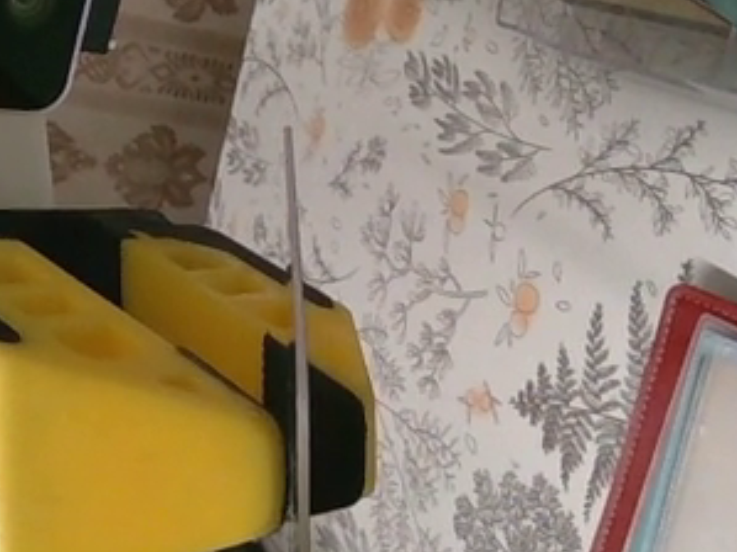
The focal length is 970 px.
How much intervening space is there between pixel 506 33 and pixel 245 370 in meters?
0.257

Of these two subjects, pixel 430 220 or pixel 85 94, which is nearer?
pixel 430 220

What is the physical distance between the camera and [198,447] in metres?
0.115

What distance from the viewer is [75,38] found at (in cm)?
17.3

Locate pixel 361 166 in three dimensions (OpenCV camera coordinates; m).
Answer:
(-0.004, -0.052, 0.459)

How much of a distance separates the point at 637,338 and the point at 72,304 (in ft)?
0.684

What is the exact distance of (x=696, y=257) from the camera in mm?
283

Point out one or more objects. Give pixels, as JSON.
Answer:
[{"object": "card", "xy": [301, 420]}]

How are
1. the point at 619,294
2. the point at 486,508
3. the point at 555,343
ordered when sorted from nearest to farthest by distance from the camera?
the point at 619,294, the point at 555,343, the point at 486,508

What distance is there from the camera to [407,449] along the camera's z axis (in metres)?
0.404

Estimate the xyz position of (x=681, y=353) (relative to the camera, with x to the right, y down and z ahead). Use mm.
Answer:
(86, 21, 274)

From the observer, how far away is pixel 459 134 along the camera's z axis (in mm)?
391

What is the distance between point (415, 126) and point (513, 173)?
0.074 metres

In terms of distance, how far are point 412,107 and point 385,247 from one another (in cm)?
6.3

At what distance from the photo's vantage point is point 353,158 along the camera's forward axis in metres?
0.467

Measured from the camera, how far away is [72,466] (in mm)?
113

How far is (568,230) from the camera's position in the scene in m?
0.331

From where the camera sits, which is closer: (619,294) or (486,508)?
(619,294)
